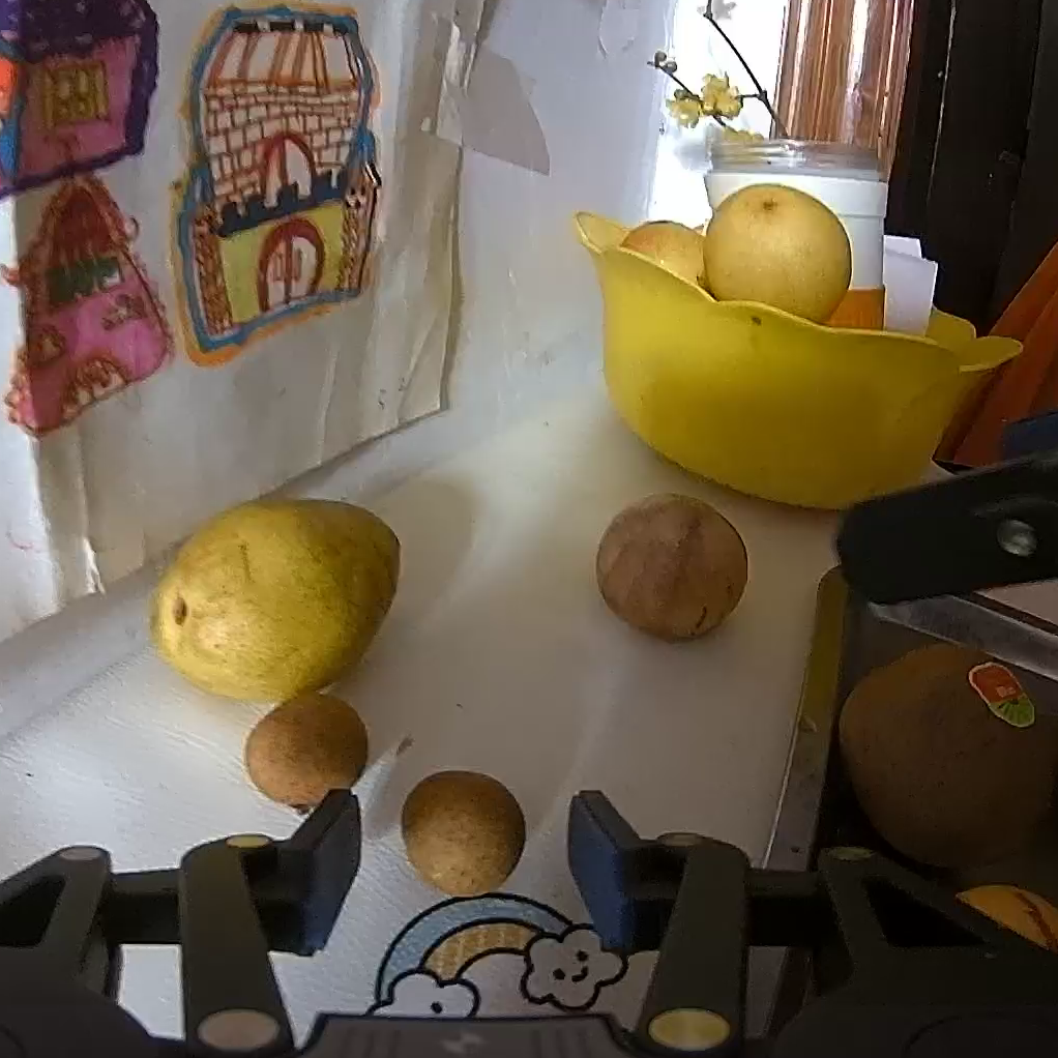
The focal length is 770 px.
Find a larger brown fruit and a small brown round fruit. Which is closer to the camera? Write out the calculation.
Larger brown fruit: pixel (672, 567), depth ≈ 22.9 cm
Small brown round fruit: pixel (463, 831), depth ≈ 15.7 cm
Compare the depths: 15.7 < 22.9
Answer: small brown round fruit
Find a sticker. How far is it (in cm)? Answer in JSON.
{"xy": [1002, 695], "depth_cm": 15.8}
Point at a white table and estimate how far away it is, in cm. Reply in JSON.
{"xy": [540, 650], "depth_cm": 23.6}
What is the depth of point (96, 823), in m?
0.17
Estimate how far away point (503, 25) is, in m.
0.24
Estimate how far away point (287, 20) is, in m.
0.16
